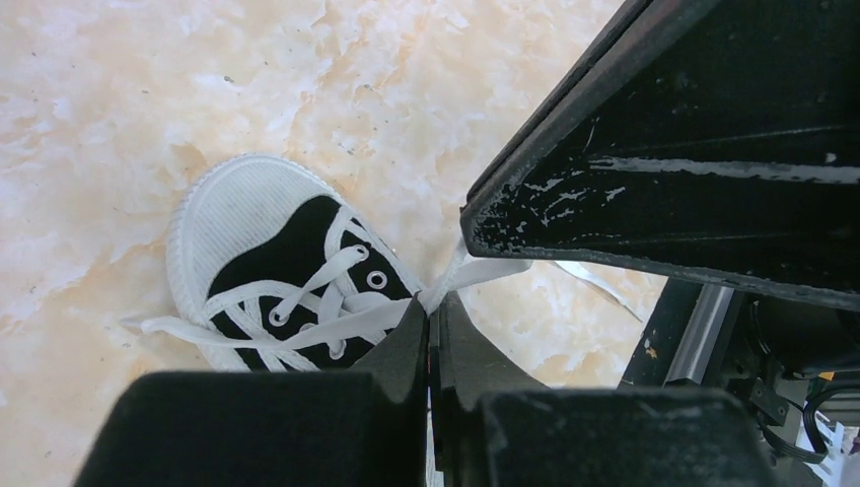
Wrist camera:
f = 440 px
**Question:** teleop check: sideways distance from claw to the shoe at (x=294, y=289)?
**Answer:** Left 2.4 inches.

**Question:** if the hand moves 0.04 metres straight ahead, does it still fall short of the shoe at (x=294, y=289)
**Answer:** No.

